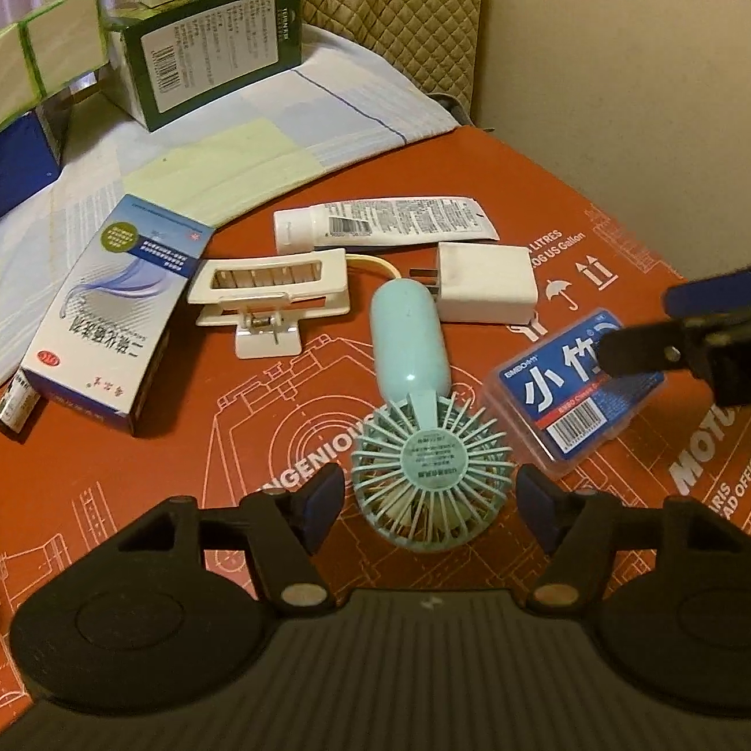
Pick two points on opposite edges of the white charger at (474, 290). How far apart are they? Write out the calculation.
True size ≈ 4.4 cm
Edge pixels: (473, 322), (476, 243)
Size in pixels = √((476 - 473)² + (322 - 243)²) = 79 px
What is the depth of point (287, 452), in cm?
18.9
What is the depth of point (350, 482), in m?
0.183
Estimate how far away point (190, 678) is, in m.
0.038
